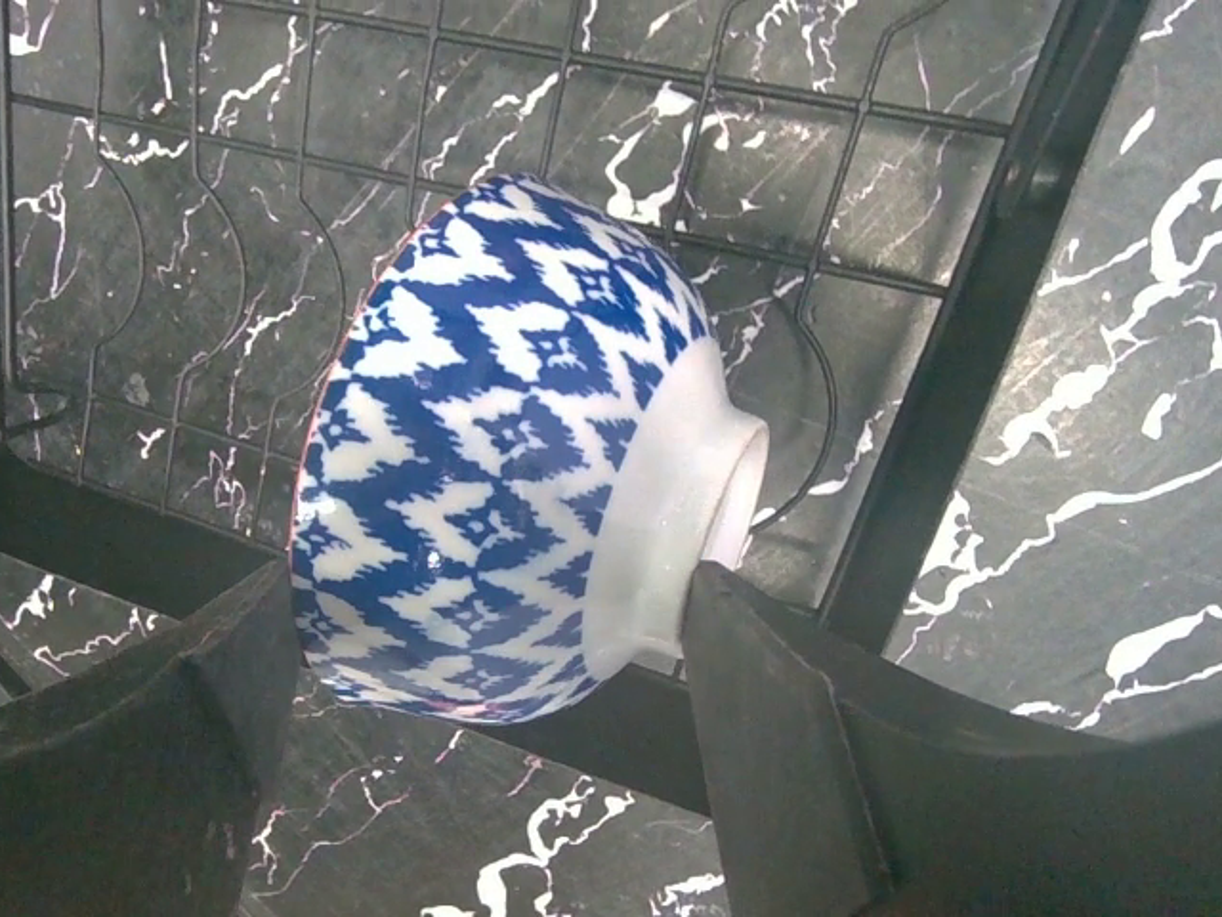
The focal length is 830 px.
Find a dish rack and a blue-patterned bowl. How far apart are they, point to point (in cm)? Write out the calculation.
Dish rack: pixel (92, 444), depth ≈ 31.7 cm
Blue-patterned bowl: pixel (531, 472), depth ≈ 12.0 cm
Gap in the image plane ≈ 16.4 cm
Depth gap = 31.7 − 12.0 = 19.7 cm
Straight-line distance = √(gap in the image plane² + depth gap²) = √(16.4² + 19.7²) = 25.6 cm
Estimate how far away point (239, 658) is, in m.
0.105
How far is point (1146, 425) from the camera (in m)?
0.208
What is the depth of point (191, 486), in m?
0.308
